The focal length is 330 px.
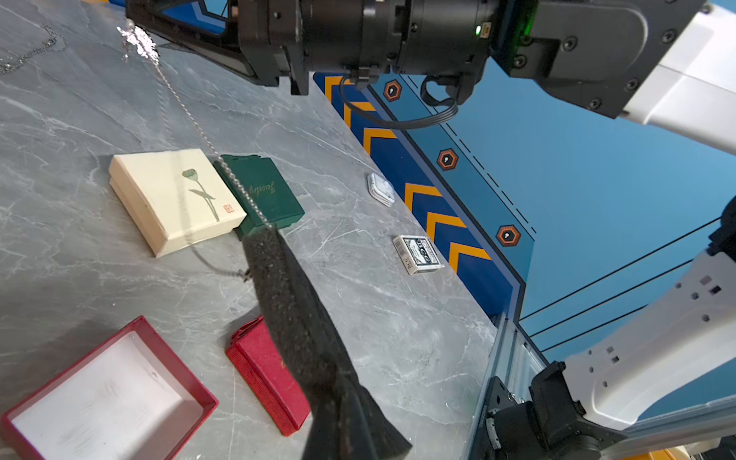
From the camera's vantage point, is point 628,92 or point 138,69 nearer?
point 628,92

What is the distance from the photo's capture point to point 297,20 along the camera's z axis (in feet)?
0.480

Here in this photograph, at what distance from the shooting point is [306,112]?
2.127 feet

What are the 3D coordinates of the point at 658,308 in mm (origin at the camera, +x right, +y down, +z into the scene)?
(271, 68, 341)

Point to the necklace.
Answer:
[203,135]

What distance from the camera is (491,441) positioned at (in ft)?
1.522

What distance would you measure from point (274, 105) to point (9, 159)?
0.385 meters

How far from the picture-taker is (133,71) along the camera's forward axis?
385 mm

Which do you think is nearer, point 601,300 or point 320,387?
point 320,387

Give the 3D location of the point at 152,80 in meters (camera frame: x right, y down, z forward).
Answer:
(-0.275, -0.179, 0.400)

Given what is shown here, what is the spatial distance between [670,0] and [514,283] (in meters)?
0.631

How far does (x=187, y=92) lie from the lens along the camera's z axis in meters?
0.433

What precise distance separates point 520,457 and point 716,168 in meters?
0.514

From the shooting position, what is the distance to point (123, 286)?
0.833 feet

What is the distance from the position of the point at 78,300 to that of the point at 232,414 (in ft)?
0.464

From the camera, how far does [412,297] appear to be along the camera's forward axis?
0.545m

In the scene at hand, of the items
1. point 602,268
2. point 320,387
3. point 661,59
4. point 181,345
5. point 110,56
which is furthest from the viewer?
point 602,268

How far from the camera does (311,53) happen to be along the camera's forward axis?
183mm
